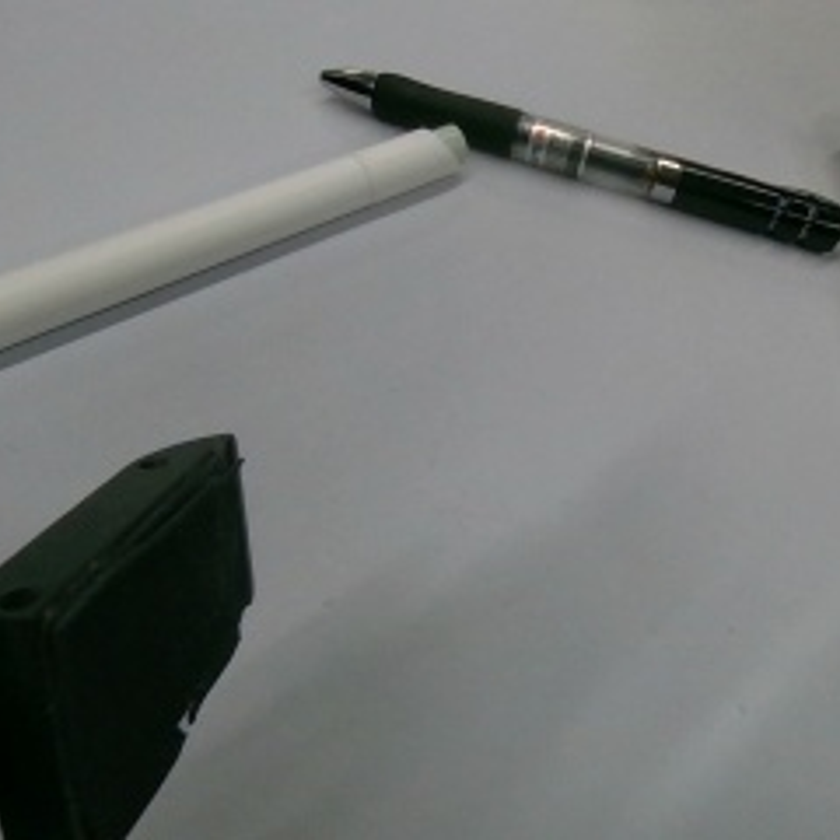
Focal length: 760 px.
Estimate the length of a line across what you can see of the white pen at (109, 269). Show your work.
Actual size ≈ 1.2 cm
Endpoints: (101, 243), (121, 302)
Apparent size = sqrt((121 - 101)^2 + (302 - 243)^2) = 62 px
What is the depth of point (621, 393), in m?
0.163
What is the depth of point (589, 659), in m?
0.131
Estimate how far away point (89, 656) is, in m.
0.063
